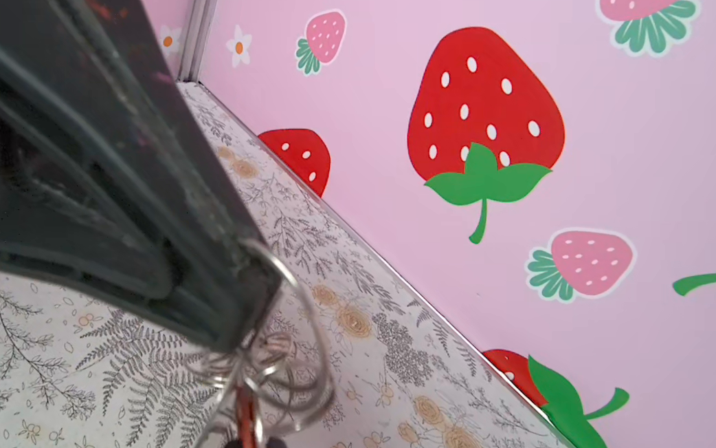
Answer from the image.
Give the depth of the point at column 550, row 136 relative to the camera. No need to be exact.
The depth is 53 cm.

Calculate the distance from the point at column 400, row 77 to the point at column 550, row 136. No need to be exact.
18 cm

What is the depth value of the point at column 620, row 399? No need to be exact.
That's 54 cm.

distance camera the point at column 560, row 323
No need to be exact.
Estimated at 56 cm.

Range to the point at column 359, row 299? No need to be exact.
The depth is 56 cm.

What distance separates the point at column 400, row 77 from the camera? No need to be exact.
Roughly 60 cm.

